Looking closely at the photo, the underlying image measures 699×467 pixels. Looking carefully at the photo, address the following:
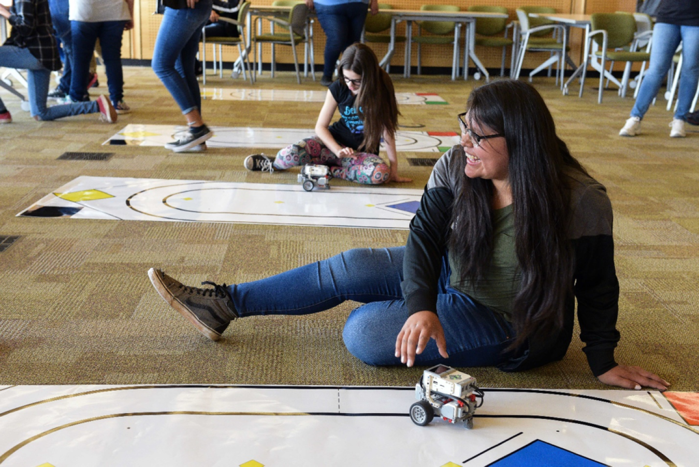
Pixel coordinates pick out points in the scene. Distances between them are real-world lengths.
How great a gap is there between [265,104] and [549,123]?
4.96 metres

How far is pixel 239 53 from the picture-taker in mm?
8344

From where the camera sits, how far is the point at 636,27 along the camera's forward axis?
289 inches

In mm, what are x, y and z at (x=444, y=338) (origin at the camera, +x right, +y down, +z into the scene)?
(203, 225, 1472)

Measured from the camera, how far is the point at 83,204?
9.72 feet

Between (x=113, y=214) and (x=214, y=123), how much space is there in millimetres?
2341

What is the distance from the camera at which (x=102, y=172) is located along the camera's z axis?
3512mm

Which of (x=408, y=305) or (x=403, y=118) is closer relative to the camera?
(x=408, y=305)

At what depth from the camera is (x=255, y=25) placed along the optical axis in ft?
26.3

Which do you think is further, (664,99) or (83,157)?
(664,99)

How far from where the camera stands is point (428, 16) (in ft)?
27.2

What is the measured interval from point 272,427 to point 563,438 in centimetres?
61

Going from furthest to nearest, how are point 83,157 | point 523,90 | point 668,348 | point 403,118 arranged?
point 403,118
point 83,157
point 668,348
point 523,90

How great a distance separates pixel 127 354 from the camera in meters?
1.72

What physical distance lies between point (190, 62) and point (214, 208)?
1.52 m

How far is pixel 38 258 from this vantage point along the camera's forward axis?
2320mm

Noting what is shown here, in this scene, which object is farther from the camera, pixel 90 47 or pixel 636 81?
pixel 636 81

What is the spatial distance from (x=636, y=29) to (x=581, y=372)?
665 cm

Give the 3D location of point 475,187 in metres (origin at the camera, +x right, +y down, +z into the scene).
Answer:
(0.27, -0.10, 1.49)

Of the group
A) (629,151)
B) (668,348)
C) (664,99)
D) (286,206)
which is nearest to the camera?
(668,348)

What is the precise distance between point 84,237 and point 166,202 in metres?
0.52

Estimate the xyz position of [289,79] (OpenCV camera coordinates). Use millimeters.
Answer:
(-723, -1866, 8320)

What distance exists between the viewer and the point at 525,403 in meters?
1.58
